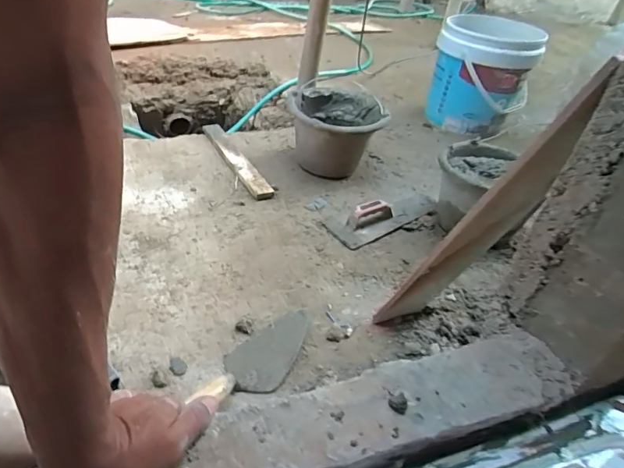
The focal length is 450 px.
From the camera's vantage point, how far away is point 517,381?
45.1 cm

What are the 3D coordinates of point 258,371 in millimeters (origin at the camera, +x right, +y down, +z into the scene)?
(-77, 195, 637)

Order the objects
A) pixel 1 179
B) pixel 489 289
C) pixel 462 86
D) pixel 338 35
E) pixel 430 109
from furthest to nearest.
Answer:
1. pixel 338 35
2. pixel 430 109
3. pixel 462 86
4. pixel 489 289
5. pixel 1 179

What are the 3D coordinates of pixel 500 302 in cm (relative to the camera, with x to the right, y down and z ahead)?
(20.9, 7.6, 53.6)

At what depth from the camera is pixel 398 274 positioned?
89.3 cm

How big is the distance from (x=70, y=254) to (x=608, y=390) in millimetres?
555

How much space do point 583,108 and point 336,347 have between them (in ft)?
1.508

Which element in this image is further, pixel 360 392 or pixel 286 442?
pixel 360 392

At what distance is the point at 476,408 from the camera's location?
1.369 feet

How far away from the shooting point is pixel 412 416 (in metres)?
0.401

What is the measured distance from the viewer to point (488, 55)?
1.326 meters

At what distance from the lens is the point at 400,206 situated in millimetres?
1102

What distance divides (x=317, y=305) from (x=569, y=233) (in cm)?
43.6

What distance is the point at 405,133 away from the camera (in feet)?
4.941

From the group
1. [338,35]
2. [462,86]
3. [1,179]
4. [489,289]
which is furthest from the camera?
[338,35]

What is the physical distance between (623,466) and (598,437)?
29mm

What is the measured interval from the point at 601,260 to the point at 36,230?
17.56 inches

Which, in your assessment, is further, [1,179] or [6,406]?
[6,406]

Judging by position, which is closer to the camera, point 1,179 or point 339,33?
point 1,179

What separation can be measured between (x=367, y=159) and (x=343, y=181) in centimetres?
17.5

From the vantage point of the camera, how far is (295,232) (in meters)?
0.956

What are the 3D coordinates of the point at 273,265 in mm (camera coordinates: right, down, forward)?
(-75, 60, 850)

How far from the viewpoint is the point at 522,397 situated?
434mm
